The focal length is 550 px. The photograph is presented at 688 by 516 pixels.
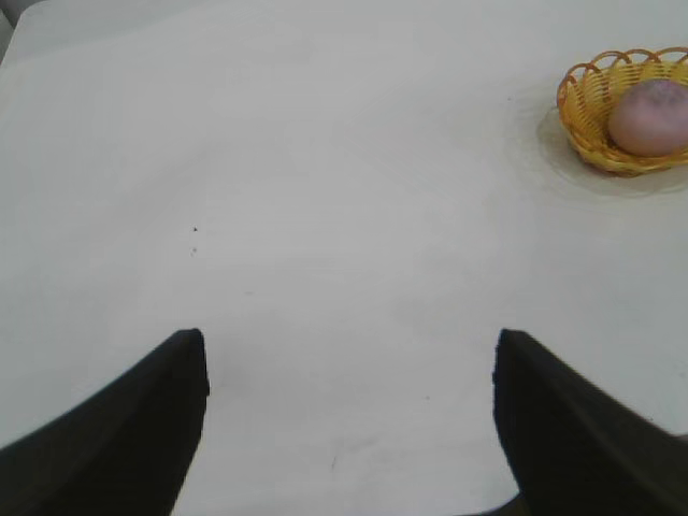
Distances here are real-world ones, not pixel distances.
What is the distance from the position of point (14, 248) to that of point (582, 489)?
460 mm

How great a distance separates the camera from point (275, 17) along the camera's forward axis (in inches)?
23.51

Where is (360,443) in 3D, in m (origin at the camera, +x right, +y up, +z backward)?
(0.006, -0.122, -0.342)

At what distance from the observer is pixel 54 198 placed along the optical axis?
0.463 metres

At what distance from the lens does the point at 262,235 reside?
434 mm

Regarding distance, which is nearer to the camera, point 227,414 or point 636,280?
point 227,414

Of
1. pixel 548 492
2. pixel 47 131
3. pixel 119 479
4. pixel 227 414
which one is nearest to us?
pixel 119 479

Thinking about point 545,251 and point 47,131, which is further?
point 47,131

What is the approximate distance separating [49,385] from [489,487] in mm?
288

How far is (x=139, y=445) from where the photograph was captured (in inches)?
3.35

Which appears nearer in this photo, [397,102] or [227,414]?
[227,414]

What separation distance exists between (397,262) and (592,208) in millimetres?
163

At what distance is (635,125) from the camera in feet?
1.421

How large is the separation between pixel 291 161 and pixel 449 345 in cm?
20.9

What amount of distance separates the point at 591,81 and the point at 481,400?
292 millimetres

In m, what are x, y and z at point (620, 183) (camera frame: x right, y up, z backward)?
(0.218, 0.049, -0.451)

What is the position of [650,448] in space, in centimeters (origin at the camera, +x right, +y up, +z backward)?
(4.2, -2.9, -7.9)

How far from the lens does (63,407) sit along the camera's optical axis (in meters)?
0.362

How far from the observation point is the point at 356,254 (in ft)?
1.381

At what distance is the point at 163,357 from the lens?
4.02 inches

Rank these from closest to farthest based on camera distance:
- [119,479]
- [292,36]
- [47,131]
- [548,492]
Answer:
1. [119,479]
2. [548,492]
3. [47,131]
4. [292,36]

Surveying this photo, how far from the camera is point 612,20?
577 mm

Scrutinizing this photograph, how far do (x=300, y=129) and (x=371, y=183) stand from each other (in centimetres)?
9.0
